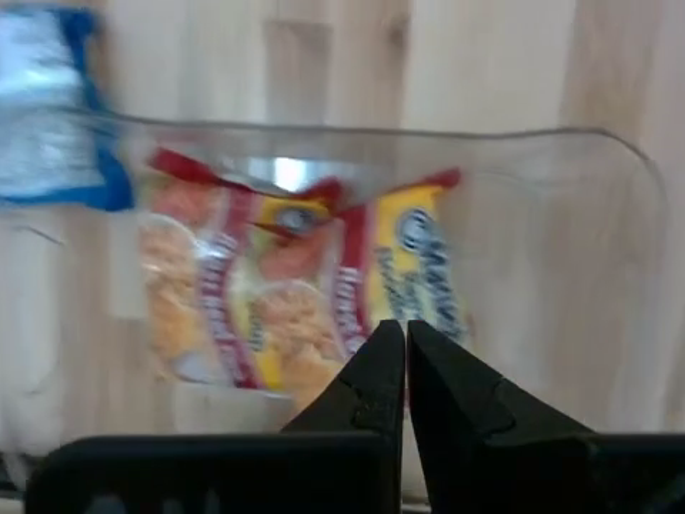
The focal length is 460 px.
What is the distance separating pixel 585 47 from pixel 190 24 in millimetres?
227

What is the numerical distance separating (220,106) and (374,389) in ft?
0.800

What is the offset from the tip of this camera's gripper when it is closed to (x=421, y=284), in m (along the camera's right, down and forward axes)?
(0.028, -0.005, 0.135)

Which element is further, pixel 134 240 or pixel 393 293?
pixel 134 240

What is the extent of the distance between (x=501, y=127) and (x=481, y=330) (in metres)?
0.122

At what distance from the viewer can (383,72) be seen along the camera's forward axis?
0.266 meters

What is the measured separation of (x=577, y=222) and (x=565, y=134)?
5.1 cm

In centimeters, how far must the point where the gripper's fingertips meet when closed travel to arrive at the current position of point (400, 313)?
13.4

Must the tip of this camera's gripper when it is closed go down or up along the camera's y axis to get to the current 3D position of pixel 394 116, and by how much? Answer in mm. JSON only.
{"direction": "up", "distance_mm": 102}

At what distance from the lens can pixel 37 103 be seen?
249mm

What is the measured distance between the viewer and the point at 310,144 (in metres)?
0.274

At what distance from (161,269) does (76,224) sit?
0.257ft

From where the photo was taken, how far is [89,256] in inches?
11.51

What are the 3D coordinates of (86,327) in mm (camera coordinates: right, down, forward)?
(-163, 45, 299)

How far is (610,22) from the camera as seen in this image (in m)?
0.253

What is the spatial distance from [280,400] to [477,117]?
0.690 ft

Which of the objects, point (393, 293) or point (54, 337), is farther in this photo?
point (54, 337)

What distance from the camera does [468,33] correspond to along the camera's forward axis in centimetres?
26.0

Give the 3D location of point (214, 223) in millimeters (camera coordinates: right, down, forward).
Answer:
(-66, -17, 245)

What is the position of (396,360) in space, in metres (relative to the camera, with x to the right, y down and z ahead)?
(0.010, 0.018, 0.082)

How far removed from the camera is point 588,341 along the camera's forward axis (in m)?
0.278

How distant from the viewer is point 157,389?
0.988ft

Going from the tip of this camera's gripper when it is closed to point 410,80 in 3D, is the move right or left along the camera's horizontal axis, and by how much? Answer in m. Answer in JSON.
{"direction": "right", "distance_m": 0.025}

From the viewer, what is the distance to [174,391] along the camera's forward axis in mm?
301

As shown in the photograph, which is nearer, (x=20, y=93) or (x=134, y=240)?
(x=20, y=93)
